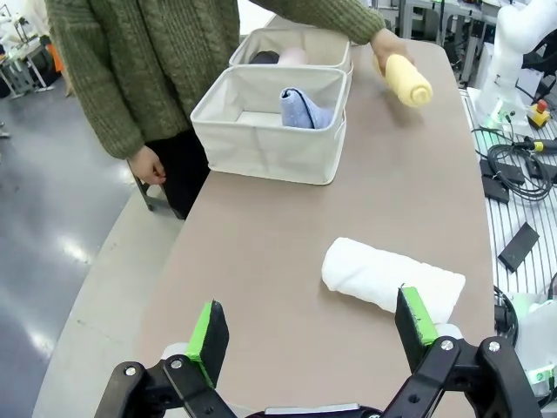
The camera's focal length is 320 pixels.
The spot at pixel (253, 386) or the spot at pixel (192, 306), which one's closer?
Answer: the spot at pixel (253, 386)
Identify whichever of the white roll at (392, 279) and the spot at pixel (288, 308) lies farther from the camera.
Answer: the spot at pixel (288, 308)
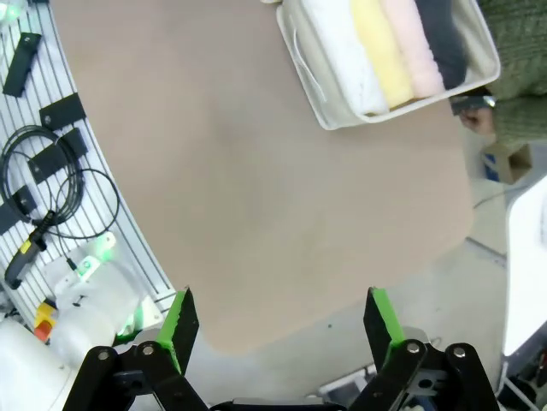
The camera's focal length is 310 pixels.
The yellow roll at (380, 47) or the spot at pixel (264, 141), which one's closer?
Answer: the yellow roll at (380, 47)
Identify whichever of the spot at pixel (319, 151) and the spot at pixel (341, 92) lies farther from the camera.
Answer: the spot at pixel (319, 151)
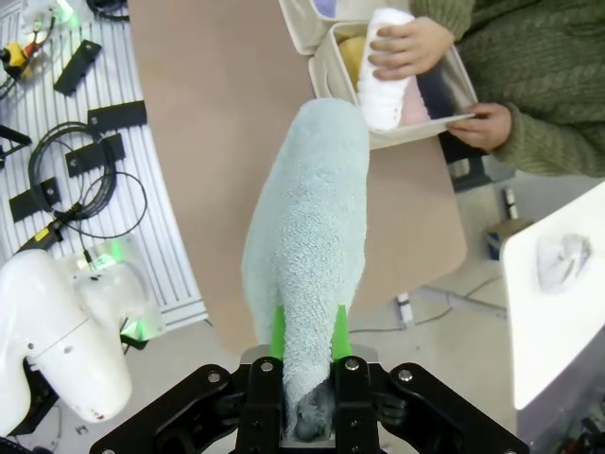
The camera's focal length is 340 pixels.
The spot at pixel (164, 296) or the spot at pixel (555, 206), which one's closer?
Answer: the spot at pixel (164, 296)
Identify whichever of the spot at pixel (420, 290) and the spot at pixel (511, 429) lies farther from the camera.
Answer: the spot at pixel (511, 429)
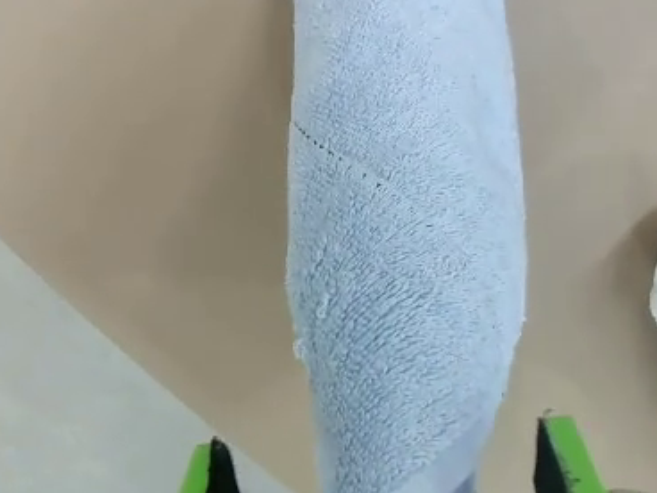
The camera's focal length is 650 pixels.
The light blue cone towel at (409, 193) or the spot at pixel (240, 279), which one's closer?
Answer: the light blue cone towel at (409, 193)
Identify whichever of the spot at pixel (445, 213) and the spot at pixel (282, 133) lies farther from the camera.
Answer: the spot at pixel (282, 133)
